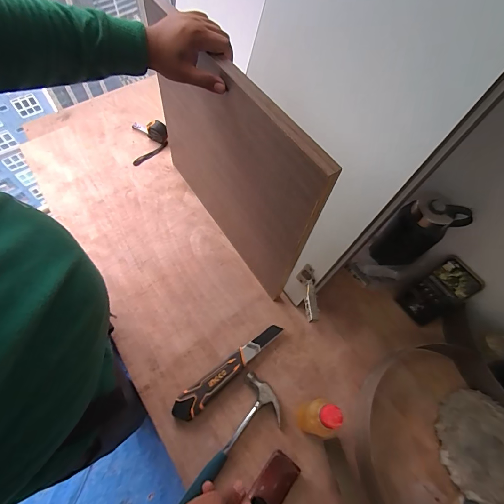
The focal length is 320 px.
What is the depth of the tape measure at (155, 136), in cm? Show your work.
Edges: (137, 123), (137, 166)
True size across the view ≈ 12.2 cm
Size in the image = 166 - 123 = 43 px
Depth = focal length · true size / size in the image = 320 · 12.2 / 43 = 90.8 cm
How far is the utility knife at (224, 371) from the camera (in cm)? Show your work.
Edges: (174, 418), (279, 326)
True size across the view ≈ 27.4 cm
Size in the image = √((279 - 174)² + (418 - 326)²) = 140 px
Depth = focal length · true size / size in the image = 320 · 27.4 / 140 = 62.6 cm
